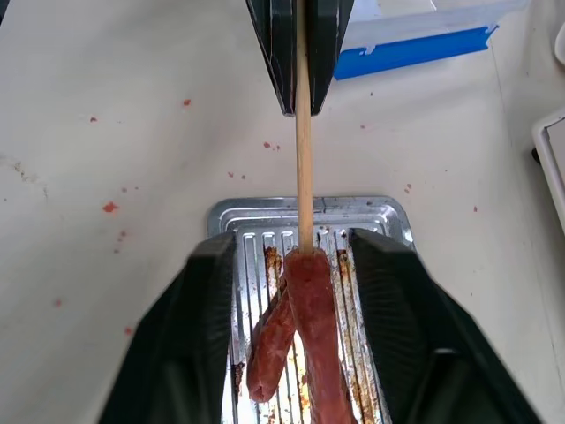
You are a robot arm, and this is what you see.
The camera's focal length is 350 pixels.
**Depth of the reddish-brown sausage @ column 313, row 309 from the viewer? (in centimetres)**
9.6 cm

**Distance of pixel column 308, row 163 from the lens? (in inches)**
4.2 in

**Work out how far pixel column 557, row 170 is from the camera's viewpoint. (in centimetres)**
28.6 cm

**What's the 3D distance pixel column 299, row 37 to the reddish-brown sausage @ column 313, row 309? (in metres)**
0.080 m

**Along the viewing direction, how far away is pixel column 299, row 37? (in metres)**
0.104 m

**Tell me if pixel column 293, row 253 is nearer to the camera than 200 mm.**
yes

